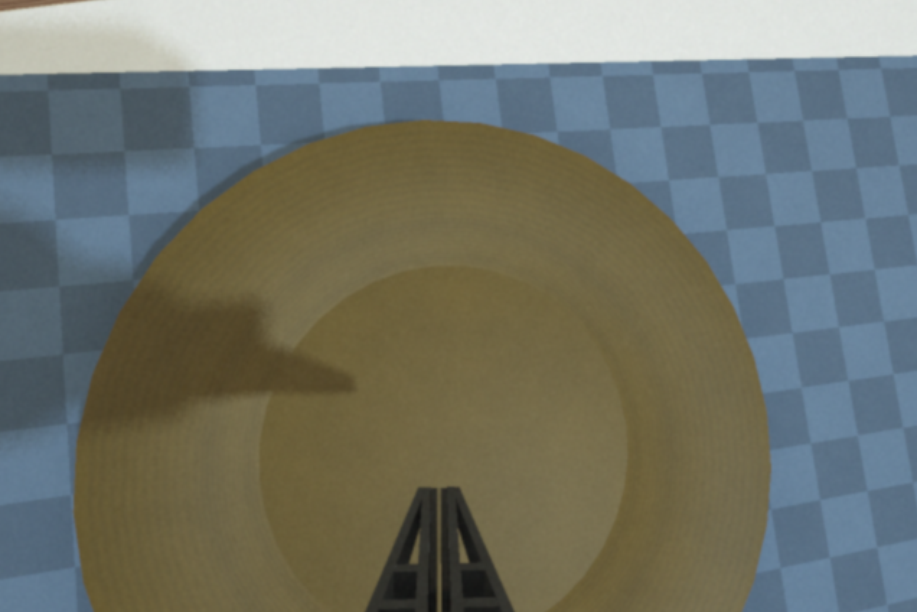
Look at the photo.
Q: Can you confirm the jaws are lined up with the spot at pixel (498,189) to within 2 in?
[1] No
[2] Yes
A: [1] No
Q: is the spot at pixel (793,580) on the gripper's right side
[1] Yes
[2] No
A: [1] Yes
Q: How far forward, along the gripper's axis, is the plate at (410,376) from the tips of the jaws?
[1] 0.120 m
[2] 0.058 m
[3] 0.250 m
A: [2] 0.058 m
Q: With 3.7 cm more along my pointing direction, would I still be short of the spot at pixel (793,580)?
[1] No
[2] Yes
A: [2] Yes
